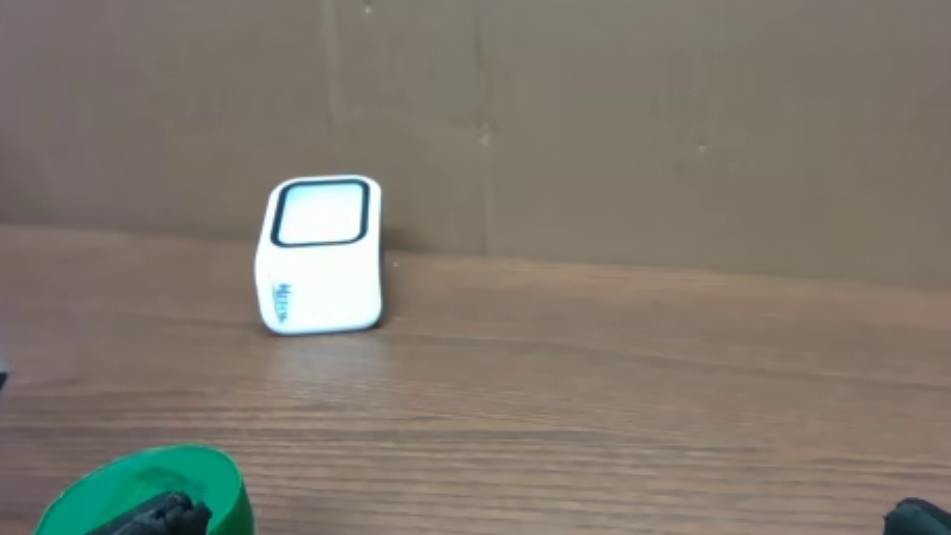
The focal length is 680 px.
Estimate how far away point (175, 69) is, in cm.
64.0
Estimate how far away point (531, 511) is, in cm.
35.3
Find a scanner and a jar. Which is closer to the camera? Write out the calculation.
Scanner: pixel (323, 255), depth ≈ 50.3 cm
Jar: pixel (171, 473), depth ≈ 25.4 cm
Depths: 25.4 < 50.3
Answer: jar
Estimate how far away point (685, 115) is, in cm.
57.6
